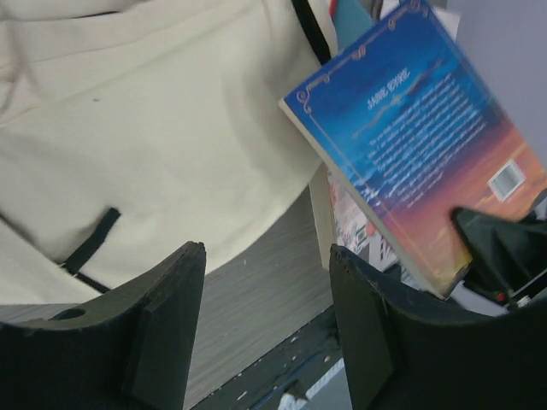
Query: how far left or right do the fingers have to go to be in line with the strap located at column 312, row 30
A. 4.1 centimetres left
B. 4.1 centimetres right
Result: B
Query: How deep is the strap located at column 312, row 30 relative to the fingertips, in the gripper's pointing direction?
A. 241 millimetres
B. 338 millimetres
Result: A
